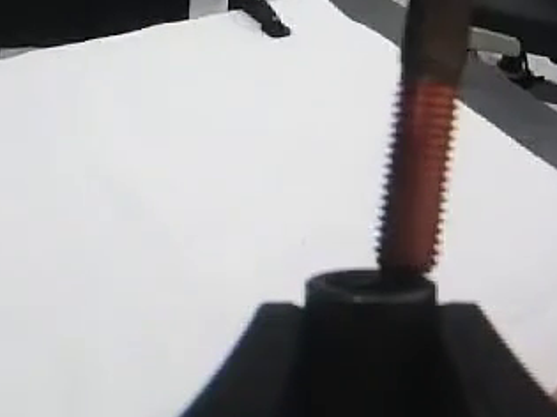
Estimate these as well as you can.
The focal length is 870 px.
- How much more remote from the camera is the surface at [481, 216] than the bolt at [423, 165]?
- 480 millimeters
- What's the straight distance from the white table at [69, 235] over to the bolt at [423, 165]?
- 454 millimeters
- Depth reading at the white table at [69, 235]?
- 552 millimeters
- From where this photo was taken, how far away is the surface at [381, 48]?
- 768 millimeters
